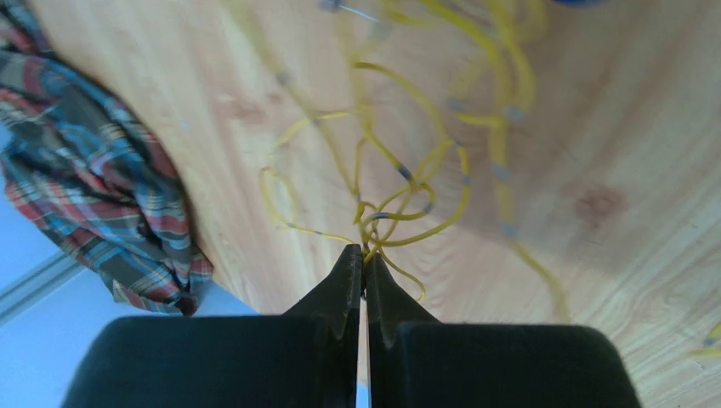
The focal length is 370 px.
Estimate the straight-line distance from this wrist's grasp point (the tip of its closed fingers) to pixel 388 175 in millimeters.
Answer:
38

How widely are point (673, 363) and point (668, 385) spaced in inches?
0.64

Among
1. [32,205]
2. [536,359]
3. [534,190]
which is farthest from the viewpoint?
[32,205]

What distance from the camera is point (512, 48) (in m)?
0.10

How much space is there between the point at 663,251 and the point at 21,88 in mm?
439

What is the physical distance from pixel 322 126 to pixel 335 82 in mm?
26

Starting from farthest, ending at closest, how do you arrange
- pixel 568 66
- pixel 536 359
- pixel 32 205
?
pixel 32 205 → pixel 568 66 → pixel 536 359

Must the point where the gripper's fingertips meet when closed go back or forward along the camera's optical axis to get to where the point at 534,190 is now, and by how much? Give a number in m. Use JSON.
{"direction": "back", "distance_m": 0.022}

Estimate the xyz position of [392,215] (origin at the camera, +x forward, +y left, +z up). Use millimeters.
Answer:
(181, -12, -4)

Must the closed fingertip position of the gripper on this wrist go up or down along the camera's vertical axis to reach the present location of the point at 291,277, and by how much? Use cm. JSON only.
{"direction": "down", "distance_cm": 4.2}

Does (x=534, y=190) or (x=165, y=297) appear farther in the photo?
(x=165, y=297)

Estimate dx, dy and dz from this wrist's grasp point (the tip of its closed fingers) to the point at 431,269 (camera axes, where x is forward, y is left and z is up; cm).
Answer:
(4.2, -3.4, -1.4)

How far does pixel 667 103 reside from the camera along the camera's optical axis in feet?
0.29

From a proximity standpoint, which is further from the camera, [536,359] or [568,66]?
[568,66]

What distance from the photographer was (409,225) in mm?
179

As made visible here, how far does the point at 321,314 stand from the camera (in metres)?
0.08

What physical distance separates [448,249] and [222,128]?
6.03 inches

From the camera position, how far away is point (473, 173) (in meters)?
0.14

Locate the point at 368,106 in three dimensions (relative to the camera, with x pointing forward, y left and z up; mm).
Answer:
(146, -1, 40)

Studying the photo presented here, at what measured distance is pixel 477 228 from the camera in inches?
6.05

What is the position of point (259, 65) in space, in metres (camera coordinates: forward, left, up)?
(0.168, 0.049, 0.065)

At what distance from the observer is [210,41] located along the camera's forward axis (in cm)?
17.7

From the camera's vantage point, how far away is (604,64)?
0.301 feet

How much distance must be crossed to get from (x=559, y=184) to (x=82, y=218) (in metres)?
0.45

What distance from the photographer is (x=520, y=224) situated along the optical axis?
13.9 cm

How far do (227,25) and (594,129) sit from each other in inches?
6.01

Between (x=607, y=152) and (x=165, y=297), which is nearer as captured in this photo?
(x=607, y=152)
